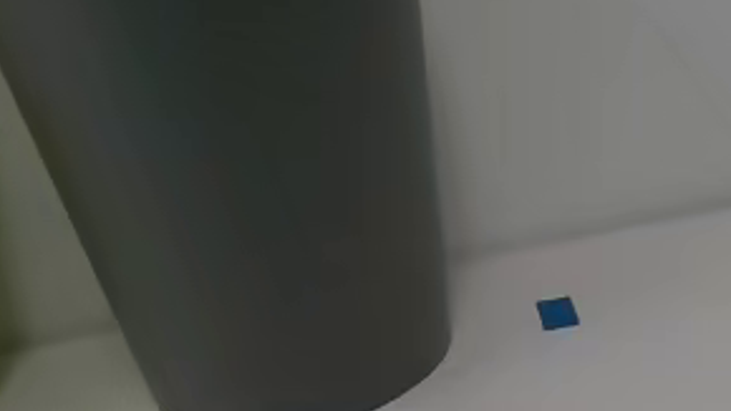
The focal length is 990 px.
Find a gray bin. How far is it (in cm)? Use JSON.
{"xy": [245, 144], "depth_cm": 38.8}
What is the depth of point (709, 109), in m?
0.60
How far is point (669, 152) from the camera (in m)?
0.61
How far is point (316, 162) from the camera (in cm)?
40.2
